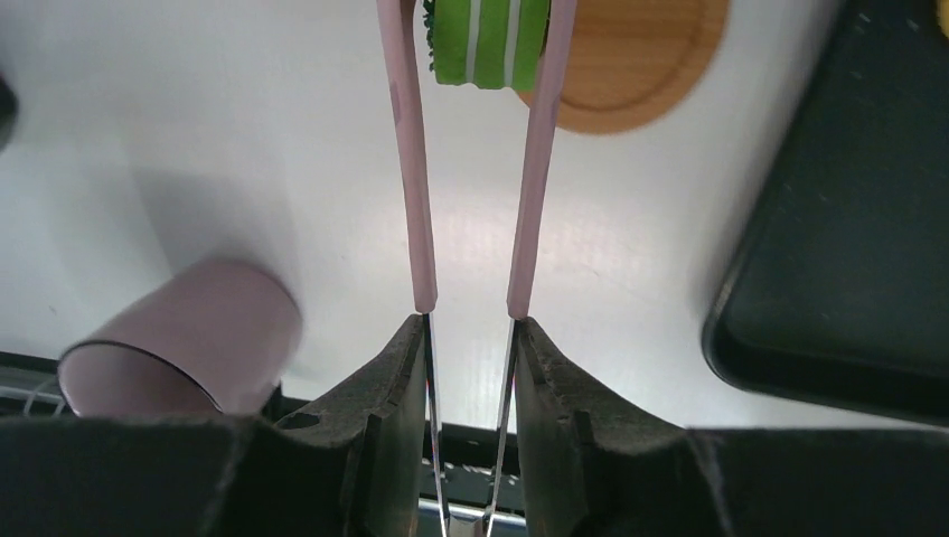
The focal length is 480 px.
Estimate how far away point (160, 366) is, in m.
0.229
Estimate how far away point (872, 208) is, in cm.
21.6
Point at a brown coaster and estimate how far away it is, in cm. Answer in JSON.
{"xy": [638, 67], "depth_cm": 19.7}
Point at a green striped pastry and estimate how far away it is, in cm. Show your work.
Pixel: (489, 39)
Edges: (430, 46), (543, 46)
Apparent size = 543 - 430 = 113 px
True size: about 2.6 cm
Depth = focal length * true size / apparent size = 480 * 2.6 / 113 = 11.0 cm
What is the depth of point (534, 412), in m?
0.089
